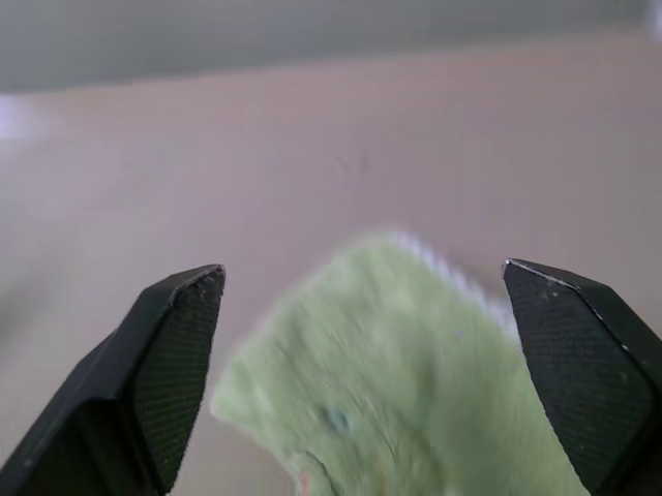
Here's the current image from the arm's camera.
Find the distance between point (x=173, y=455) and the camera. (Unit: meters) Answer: about 0.071 meters
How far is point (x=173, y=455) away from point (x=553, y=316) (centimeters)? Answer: about 7.7 centimeters
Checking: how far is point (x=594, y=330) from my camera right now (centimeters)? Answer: about 6.8 centimeters
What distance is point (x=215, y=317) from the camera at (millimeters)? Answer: about 98 millimeters
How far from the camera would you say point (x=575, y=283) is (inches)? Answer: about 3.0 inches
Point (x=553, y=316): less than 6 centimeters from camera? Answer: no
